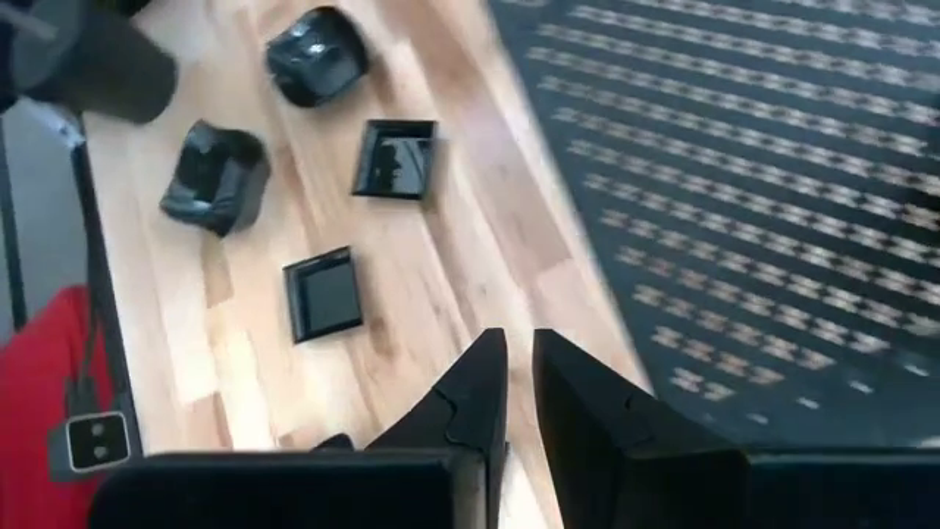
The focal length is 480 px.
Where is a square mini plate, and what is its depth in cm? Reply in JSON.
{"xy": [320, 276], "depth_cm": 37.0}
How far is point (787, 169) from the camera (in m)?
0.166
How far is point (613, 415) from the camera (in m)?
0.065
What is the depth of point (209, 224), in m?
0.389
